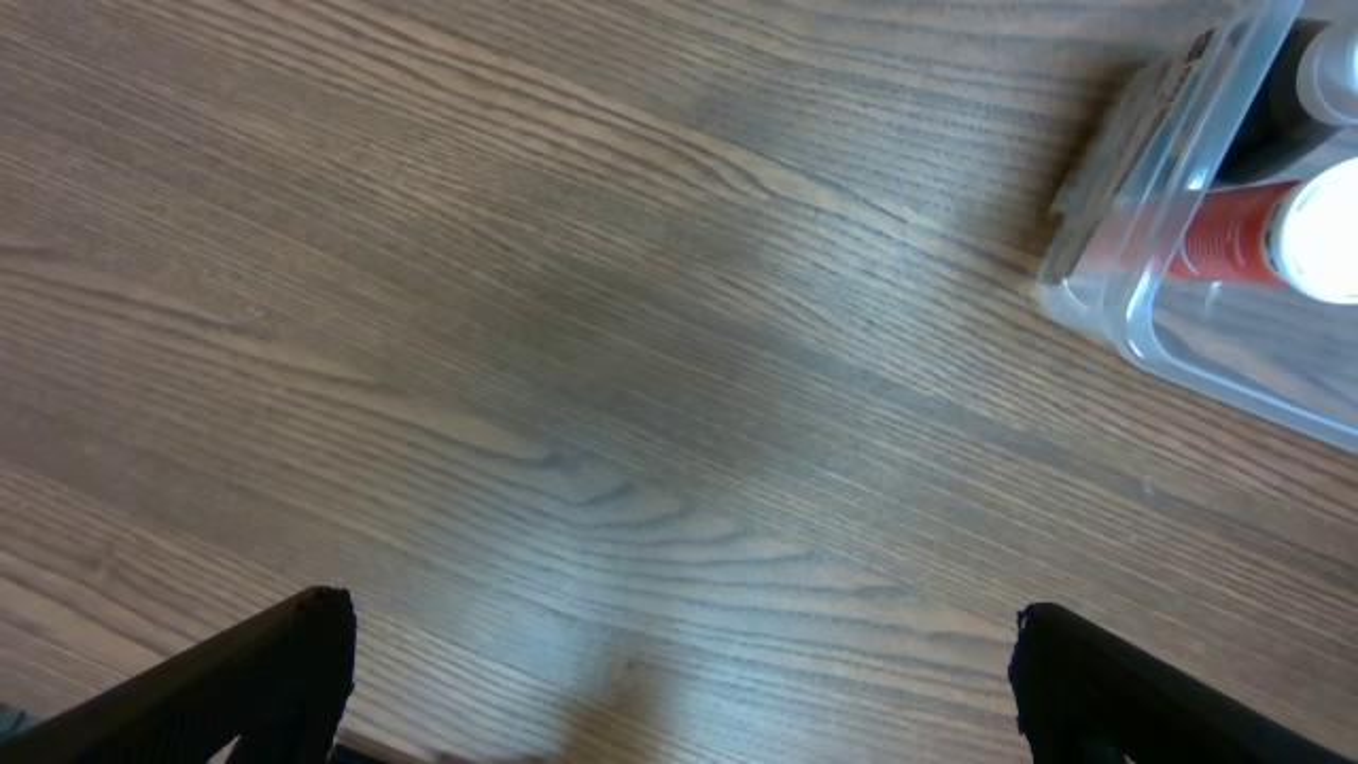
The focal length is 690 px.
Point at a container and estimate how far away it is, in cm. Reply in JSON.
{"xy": [1252, 342], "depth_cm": 30.0}
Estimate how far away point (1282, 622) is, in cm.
32.2
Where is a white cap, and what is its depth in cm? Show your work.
Position in the image: (1312, 253)
Endpoints: (1313, 179), (1313, 296)
Size in pixels = 296 - 179 = 117 px
True size ≈ 2.8 cm
Distance from the camera = focal length · true size / size in pixels = 690 · 2.8 / 117 = 16.5 cm
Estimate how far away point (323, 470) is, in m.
0.34
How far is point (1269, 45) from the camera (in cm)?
19.2
